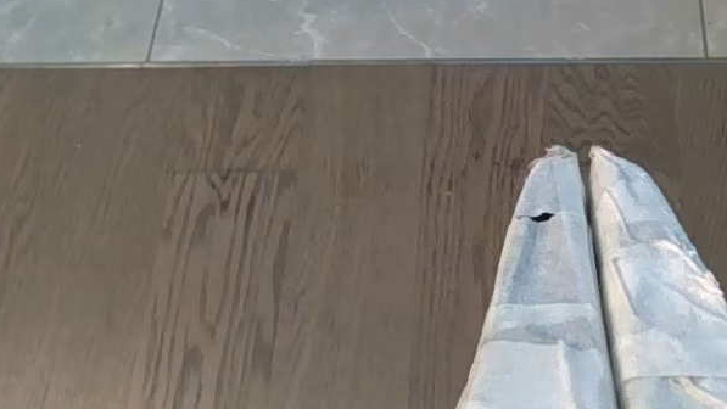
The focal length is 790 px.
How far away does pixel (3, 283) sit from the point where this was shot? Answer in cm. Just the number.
84
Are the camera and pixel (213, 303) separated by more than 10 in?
yes
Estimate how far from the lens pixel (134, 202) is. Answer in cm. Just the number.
85
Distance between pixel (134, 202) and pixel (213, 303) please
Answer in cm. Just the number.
14
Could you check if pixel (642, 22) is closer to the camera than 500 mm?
no
